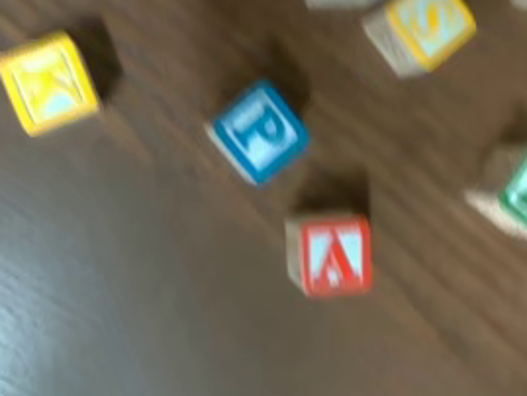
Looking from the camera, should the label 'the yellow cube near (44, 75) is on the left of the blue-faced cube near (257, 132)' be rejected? no
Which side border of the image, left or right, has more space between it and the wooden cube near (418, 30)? left
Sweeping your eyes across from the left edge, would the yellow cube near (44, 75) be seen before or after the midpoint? before
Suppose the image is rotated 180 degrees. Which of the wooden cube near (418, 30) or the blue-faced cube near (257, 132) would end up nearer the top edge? the blue-faced cube
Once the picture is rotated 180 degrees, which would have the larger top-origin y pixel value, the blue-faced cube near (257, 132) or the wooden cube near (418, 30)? the wooden cube
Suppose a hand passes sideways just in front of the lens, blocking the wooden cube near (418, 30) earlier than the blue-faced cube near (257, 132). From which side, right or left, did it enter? right
